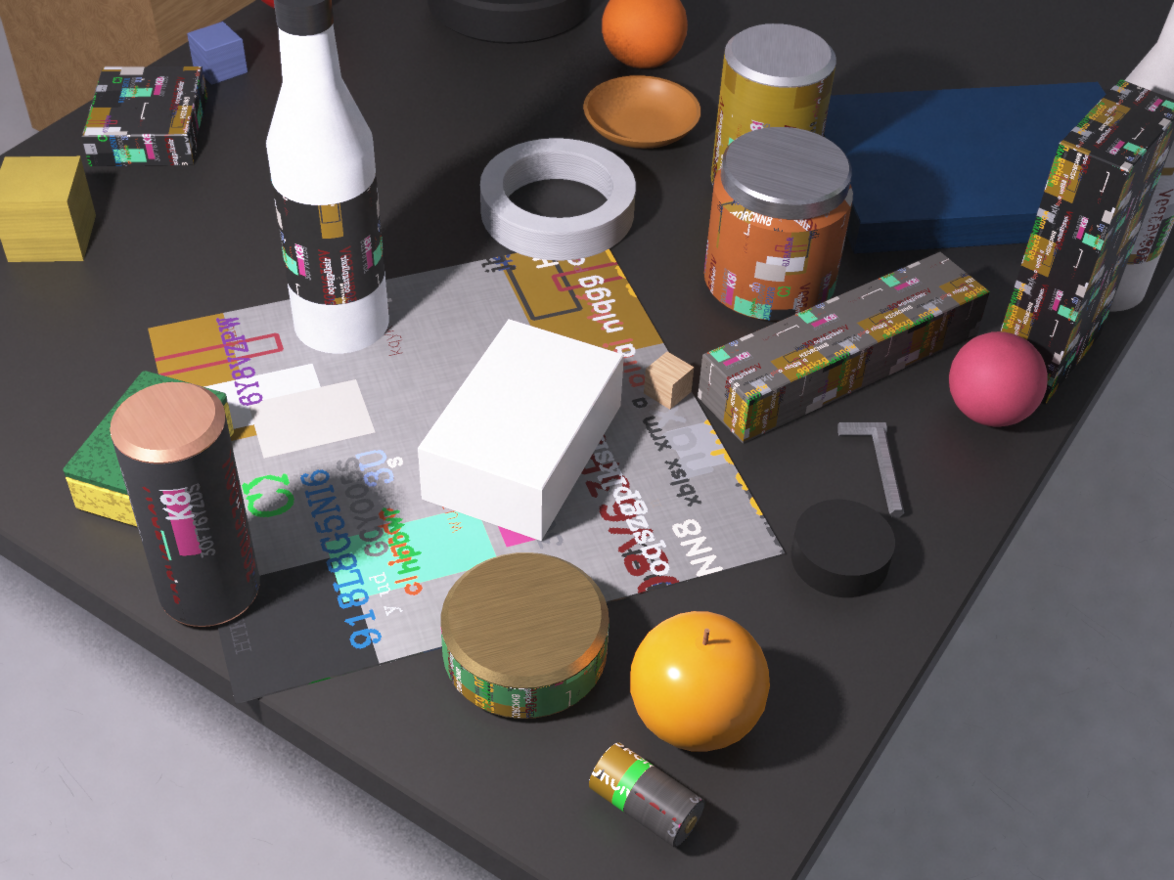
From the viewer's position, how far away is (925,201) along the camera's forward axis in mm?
1005

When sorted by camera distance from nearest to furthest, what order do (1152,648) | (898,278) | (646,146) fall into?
(898,278)
(646,146)
(1152,648)

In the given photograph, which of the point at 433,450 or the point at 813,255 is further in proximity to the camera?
the point at 813,255

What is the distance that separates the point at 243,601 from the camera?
772mm

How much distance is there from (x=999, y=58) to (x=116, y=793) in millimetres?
1069

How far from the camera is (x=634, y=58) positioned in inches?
44.53

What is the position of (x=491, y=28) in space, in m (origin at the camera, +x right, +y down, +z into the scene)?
(-0.075, -0.324, 1.165)

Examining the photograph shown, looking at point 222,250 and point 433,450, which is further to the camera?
point 222,250

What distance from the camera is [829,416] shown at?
0.898m

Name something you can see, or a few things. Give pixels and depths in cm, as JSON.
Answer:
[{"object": "cube", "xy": [668, 380], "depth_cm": 88.3}]

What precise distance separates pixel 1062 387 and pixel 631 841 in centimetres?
41.9

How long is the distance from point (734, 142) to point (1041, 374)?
9.31 inches

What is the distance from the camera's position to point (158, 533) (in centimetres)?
71.7

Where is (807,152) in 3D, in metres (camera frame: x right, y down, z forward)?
(0.137, -0.179, 0.920)

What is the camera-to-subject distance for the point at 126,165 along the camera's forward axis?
105.0 centimetres

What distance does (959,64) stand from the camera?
1.177m

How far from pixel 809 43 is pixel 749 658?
1.539ft

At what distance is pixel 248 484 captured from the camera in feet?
2.769
